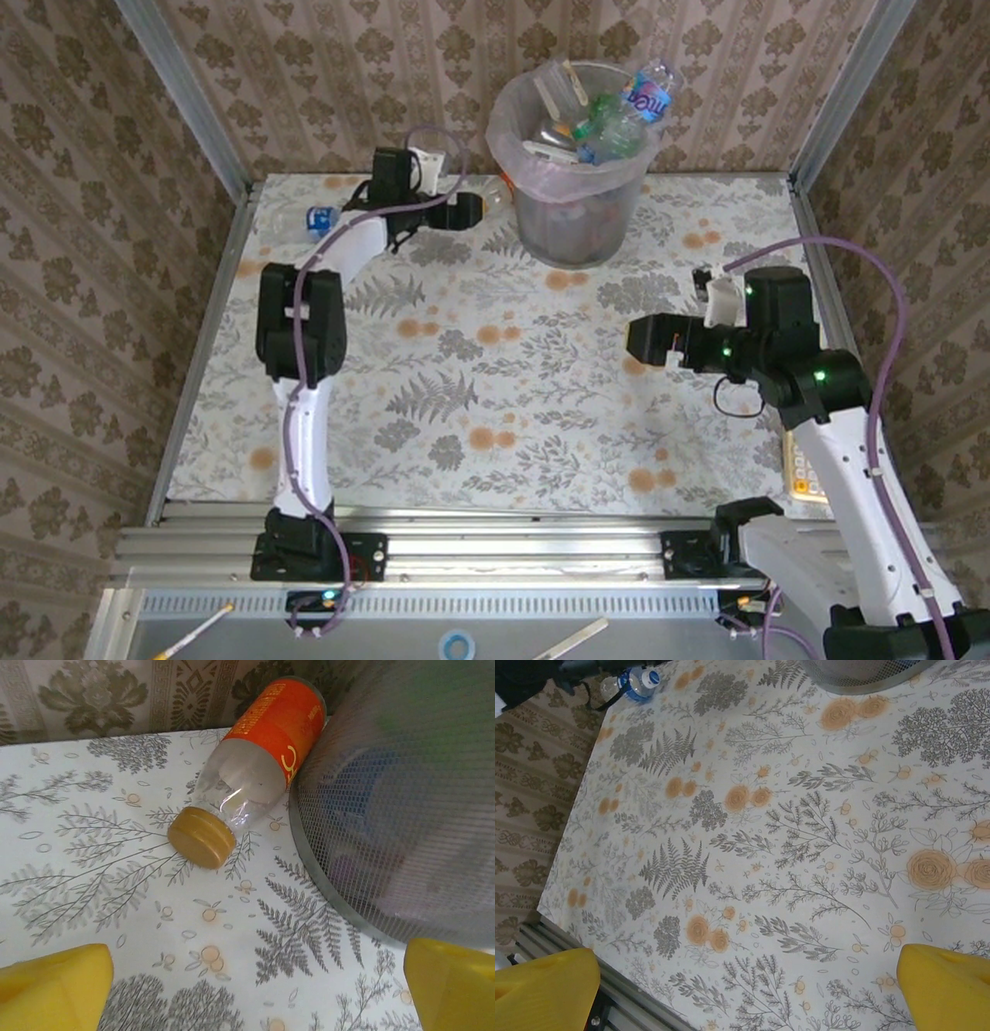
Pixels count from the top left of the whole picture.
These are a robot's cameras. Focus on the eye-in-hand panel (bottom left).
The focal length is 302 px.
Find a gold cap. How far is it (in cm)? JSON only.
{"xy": [202, 836], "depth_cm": 17.2}
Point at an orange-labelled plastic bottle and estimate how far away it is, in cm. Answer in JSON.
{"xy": [267, 737], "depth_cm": 19.5}
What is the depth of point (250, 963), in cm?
19.2
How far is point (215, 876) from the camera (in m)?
0.207
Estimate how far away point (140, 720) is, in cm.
24.3
